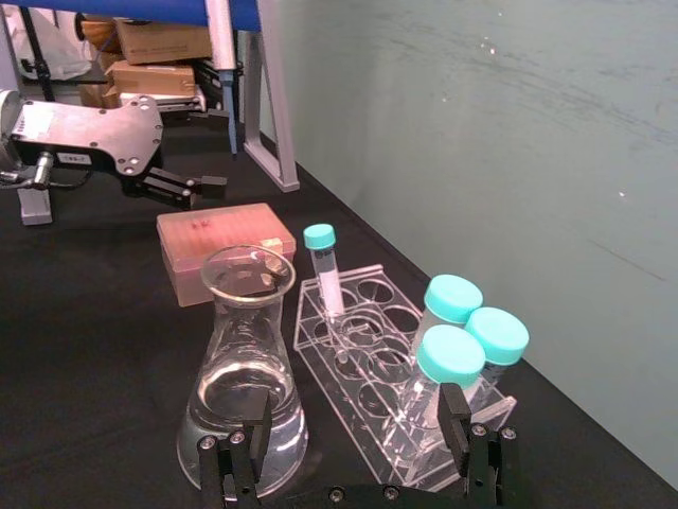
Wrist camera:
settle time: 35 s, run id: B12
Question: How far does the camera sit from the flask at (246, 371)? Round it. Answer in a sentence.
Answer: The flask at (246, 371) is at a depth of 22 centimeters.

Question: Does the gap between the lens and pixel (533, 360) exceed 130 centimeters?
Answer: no

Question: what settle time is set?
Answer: 35 s

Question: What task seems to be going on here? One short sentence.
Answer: A robot setup appears to be handling lab containers on a bench.

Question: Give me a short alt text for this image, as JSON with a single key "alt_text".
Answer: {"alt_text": "Robot gripper view of a black-covered bench with labware and a second robot arm"}

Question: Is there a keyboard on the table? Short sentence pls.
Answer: No, there's no keyboard on the table.

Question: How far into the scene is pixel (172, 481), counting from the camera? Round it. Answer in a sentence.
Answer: Pixel (172, 481) sits 26 centimeters from the camera.

